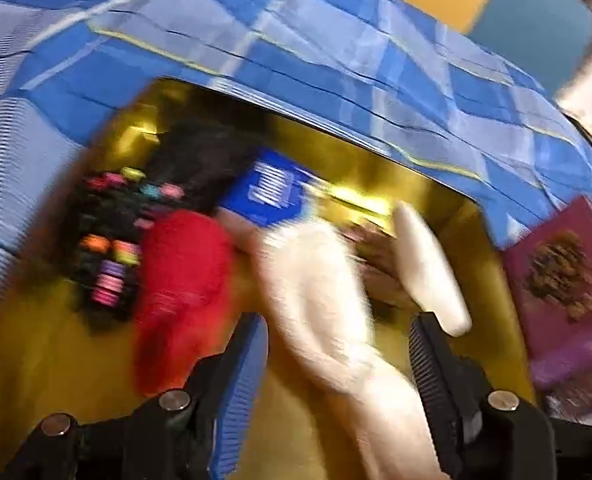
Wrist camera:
[request] How far does point <470, 101> lie from the point of view of this shot?
[reply] 0.697 m
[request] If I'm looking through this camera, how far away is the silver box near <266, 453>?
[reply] Not in this picture
[request] how far point <398, 392> from the purple box near <574, 281>
[reply] 0.139 m
[request] Between point <315, 16> and point <37, 348>, what's the distance?
[reply] 0.551 m
